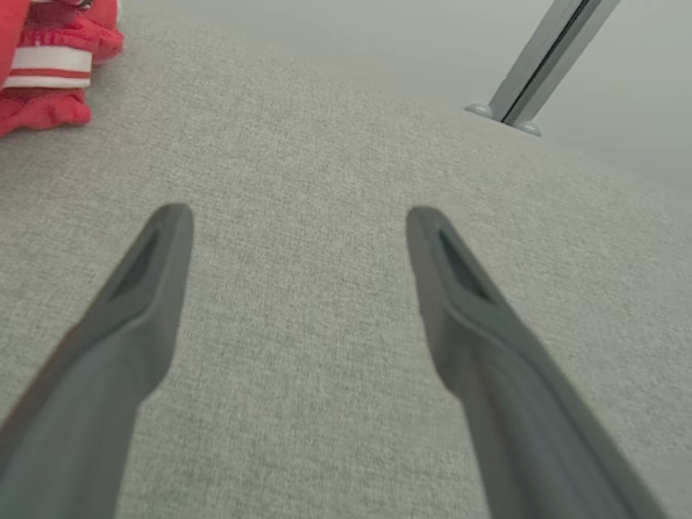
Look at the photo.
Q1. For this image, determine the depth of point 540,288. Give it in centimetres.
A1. 28.6 centimetres

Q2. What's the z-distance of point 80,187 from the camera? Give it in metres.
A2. 0.224 metres

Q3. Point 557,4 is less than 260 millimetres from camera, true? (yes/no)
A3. no

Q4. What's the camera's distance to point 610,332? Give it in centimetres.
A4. 28.3 centimetres

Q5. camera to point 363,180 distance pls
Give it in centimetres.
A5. 29.4 centimetres

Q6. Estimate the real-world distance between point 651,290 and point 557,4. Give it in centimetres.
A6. 43.1 centimetres

